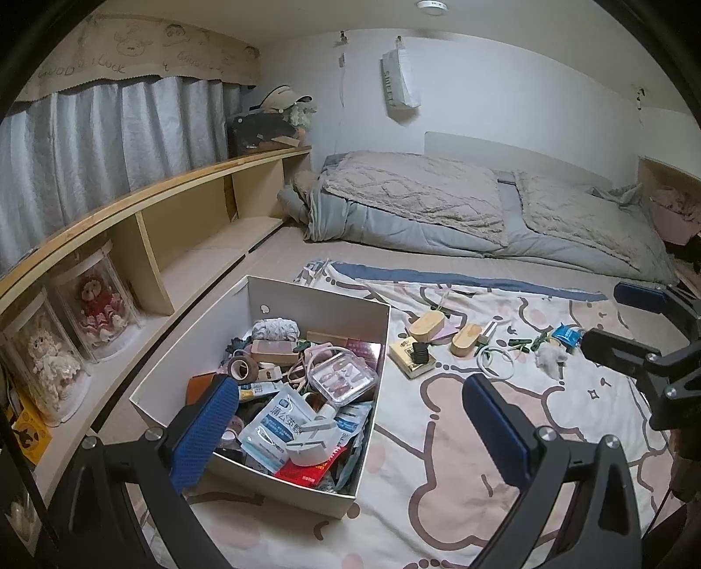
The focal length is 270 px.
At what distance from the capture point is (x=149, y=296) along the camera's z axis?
0.491m

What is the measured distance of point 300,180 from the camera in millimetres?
959

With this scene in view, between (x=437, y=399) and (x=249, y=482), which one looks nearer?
(x=249, y=482)

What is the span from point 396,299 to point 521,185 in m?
0.892

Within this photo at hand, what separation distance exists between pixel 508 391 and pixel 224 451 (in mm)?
436

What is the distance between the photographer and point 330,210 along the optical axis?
861mm

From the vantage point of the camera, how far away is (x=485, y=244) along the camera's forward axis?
83.2 cm

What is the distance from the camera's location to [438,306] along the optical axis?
0.584m

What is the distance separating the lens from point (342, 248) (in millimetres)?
879

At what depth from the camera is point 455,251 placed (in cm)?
85.4

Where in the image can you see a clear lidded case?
(342, 380)

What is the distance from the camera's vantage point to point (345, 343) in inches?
18.37

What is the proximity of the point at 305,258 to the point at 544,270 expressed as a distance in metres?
0.834

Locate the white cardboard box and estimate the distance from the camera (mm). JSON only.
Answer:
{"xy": [316, 301], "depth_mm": 453}

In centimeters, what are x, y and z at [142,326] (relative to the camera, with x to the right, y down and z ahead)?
(-46.2, 5.9, 47.4)

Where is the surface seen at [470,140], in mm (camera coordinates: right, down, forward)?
(570, -746, 1003)

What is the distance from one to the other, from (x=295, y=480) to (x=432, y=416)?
230 mm

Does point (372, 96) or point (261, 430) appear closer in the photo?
point (261, 430)

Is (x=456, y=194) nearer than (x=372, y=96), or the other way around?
(x=456, y=194)
